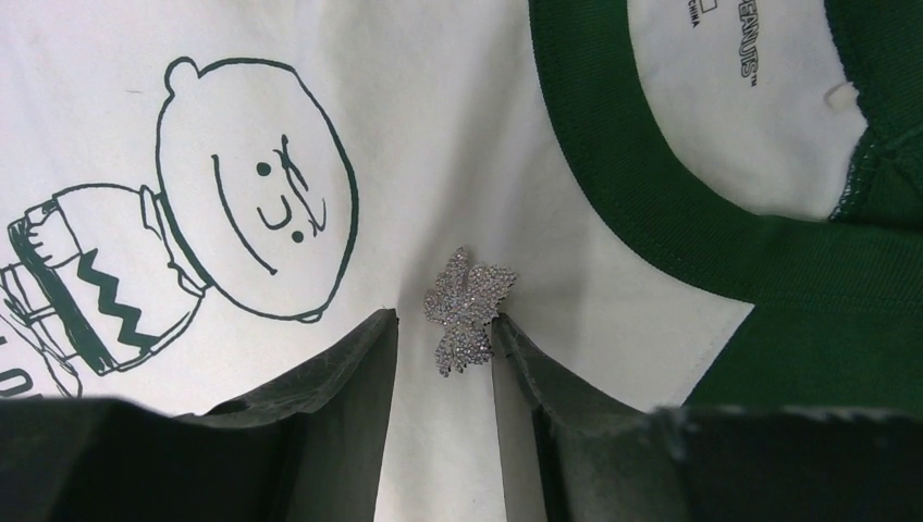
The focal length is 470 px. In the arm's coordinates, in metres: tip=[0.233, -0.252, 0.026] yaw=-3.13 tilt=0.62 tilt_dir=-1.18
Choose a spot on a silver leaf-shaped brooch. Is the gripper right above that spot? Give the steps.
Silver leaf-shaped brooch: pixel (468, 310)
Going straight down, the gripper lands at: (455, 303)
Gap right in the image ≈ 0.005 m
Gap up in the image ≈ -0.002 m
Image right, in the arm's axes = (cos(yaw), sin(yaw)) = (cos(-3.13), sin(-3.13)) = (-1.000, -0.012)
Image up, in the arm's axes = (-sin(yaw), cos(yaw)) = (0.012, -1.000)
Move = gap right · image right + gap up · image up = 0.005 · (-1.000, -0.012) + (-0.002) · (0.012, -1.000) = (-0.005, 0.002) m
New position = tip + move = (0.233, -0.252) + (-0.005, 0.002) = (0.228, -0.250) m
Distance to move = √((-0.005)² + 0.002²) = 0.005 m
Lined up (within 0.02 m)? 0.005 < 0.02, so yes
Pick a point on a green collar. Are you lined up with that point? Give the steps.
Green collar: pixel (652, 218)
Going straight down, the gripper lands at: (455, 303)
Gap right in the image ≈ 0.060 m
Gap up in the image ≈ 0.033 m
Image right, in the arm's axes = (cos(yaw), sin(yaw)) = (cos(-3.13), sin(-3.13)) = (-1.000, -0.012)
Image up, in the arm's axes = (-sin(yaw), cos(yaw)) = (0.012, -1.000)
Move = gap right · image right + gap up · image up = 0.060 · (-1.000, -0.012) + 0.033 · (0.012, -1.000) = (-0.060, -0.034) m
New position = tip + move = (0.233, -0.252) + (-0.060, -0.034) = (0.173, -0.286) m
Distance to move = √((-0.060)² + (-0.034)²) = 0.069 m
Lined up (within 0.02 m)? 0.069 ≥ 0.02, so no
